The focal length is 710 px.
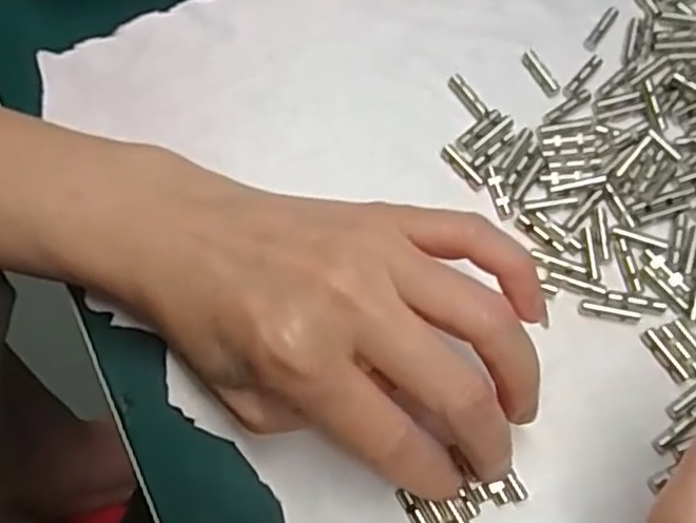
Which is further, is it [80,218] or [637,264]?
[637,264]

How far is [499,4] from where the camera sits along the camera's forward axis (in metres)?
0.284

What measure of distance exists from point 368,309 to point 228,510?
88 mm

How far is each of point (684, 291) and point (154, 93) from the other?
0.205 meters

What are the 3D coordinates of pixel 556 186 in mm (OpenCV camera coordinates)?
(76, -27, 252)

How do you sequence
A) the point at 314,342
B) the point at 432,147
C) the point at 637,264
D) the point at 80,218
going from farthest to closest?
1. the point at 432,147
2. the point at 637,264
3. the point at 80,218
4. the point at 314,342

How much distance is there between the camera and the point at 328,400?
17.3 centimetres

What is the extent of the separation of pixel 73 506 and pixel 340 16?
37.6cm

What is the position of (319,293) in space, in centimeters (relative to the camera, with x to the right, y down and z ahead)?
(-0.7, 0.8, 17.7)

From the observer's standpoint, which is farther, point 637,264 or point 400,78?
point 400,78

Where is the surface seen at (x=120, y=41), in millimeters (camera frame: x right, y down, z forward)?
(-87, -85, 287)

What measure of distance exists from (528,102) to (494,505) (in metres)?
0.147

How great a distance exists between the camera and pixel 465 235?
193 millimetres

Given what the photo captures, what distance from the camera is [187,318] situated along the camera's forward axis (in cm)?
19.6

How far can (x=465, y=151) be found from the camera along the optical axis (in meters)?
0.259

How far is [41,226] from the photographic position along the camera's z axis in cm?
21.5

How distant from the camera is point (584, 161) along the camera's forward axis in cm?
25.4

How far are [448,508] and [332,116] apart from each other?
5.79 inches

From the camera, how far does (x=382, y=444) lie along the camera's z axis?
0.587ft

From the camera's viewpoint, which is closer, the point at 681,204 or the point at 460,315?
the point at 460,315

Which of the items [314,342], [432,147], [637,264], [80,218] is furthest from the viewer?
[432,147]

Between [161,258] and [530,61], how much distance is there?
0.159 metres

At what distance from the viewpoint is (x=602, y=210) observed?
246 mm
